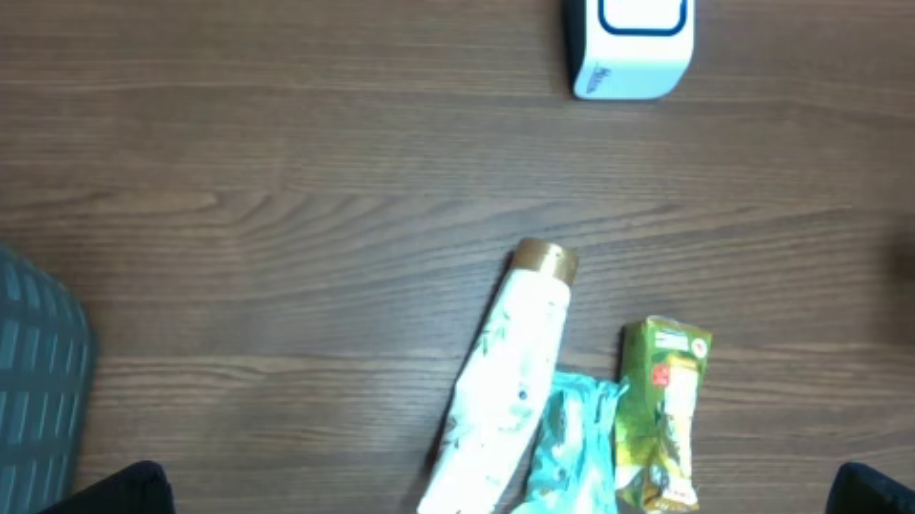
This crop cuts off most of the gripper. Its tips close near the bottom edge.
Tell me the along-axis distance from the gripper's tips to the packet at (665, 352). -> Around 305 mm forward.
Which way to the packet at (665, 352) from the tool tip, left or right? -> For the packet at (665, 352), it's right.
